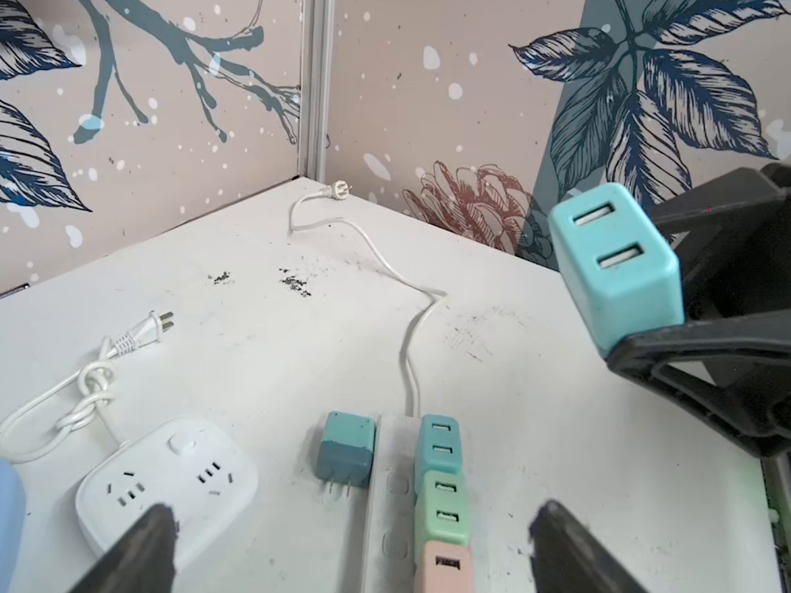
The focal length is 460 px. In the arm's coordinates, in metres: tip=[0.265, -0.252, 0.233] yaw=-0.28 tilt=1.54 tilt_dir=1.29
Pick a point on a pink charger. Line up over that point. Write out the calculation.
Pink charger: at (443, 582)
Where the gripper would land: below the image
Offset right in the image ≈ 0.059 m
Offset up in the image ≈ 0.071 m
Image right, in the arm's axes = (cos(yaw), sin(yaw)) = (cos(-0.28), sin(-0.28)) = (0.961, -0.276)
Image up, in the arm's axes = (-sin(yaw), cos(yaw)) = (0.276, 0.961)
Move = offset right × image right + offset up × image up = 0.059 × (0.961, -0.276) + 0.071 × (0.276, 0.961) = (0.076, 0.052) m
New position = tip + move = (0.265, -0.252) + (0.076, 0.052) = (0.341, -0.200) m
Distance to move = √(0.076² + 0.052²) = 0.092 m
Lined up already (within 0.02 m)? 0.092 ≥ 0.02, so no
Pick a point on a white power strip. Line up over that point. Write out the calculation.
White power strip: at (186, 469)
Where the gripper would land: below the image
Offset right in the image ≈ -0.098 m
Offset up in the image ≈ 0.156 m
Image right, in the arm's axes = (cos(yaw), sin(yaw)) = (cos(-0.28), sin(-0.28)) = (0.961, -0.276)
Image up, in the arm's axes = (-sin(yaw), cos(yaw)) = (0.276, 0.961)
Move = offset right × image right + offset up × image up = -0.098 × (0.961, -0.276) + 0.156 × (0.276, 0.961) = (-0.051, 0.177) m
New position = tip + move = (0.265, -0.252) + (-0.051, 0.177) = (0.214, -0.075) m
Distance to move = √((-0.051)² + 0.177²) = 0.184 m
Lined up already (within 0.02 m)? 0.184 ≥ 0.02, so no
